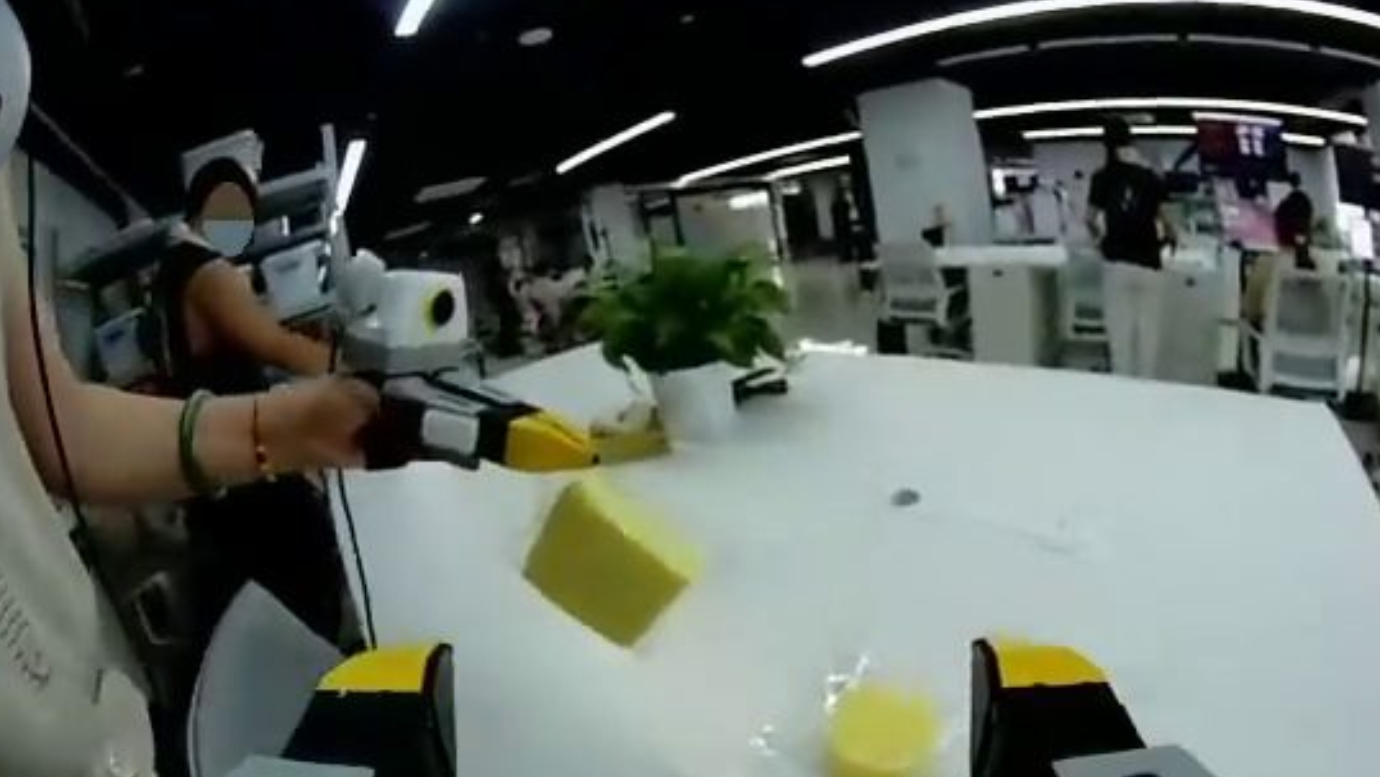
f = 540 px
> Would a camera move just long enough to touch the plant be too short to touch the square yellow block at (606,560)?
a. no
b. yes
a.
> Suppose the image is a map with north at the top. Is the plant north of the square yellow block at (606,560)?
a. yes
b. no
a.
> Which has less clearance from the photo's bottom edge, the square yellow block at (606,560) or the plant?
a. the plant
b. the square yellow block
b.
> With two side-by-side cameras at this spot, which would have the smaller pixel offset between views: the plant or the square yellow block at (606,560)?
a. the square yellow block
b. the plant
b.
